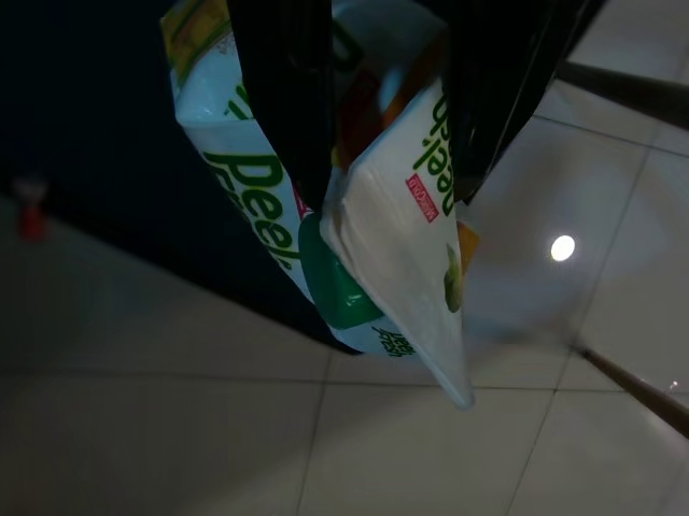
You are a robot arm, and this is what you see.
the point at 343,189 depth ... 7.5 centimeters
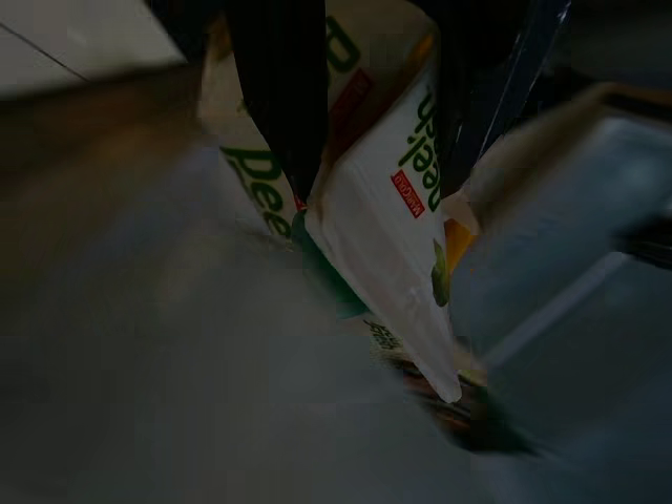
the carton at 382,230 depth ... 8.5 centimeters
